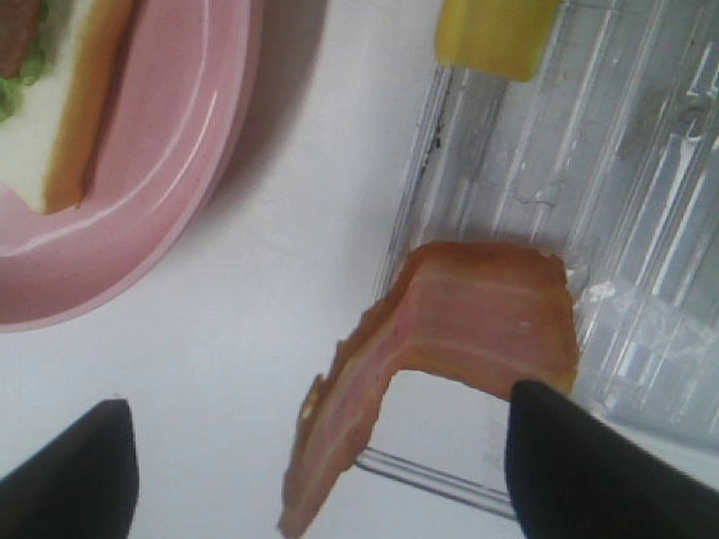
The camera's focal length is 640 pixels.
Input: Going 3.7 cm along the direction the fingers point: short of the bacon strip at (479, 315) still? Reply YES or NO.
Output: YES
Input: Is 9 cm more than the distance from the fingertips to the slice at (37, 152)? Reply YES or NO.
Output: NO
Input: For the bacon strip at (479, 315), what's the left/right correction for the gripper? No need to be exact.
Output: 5 cm right
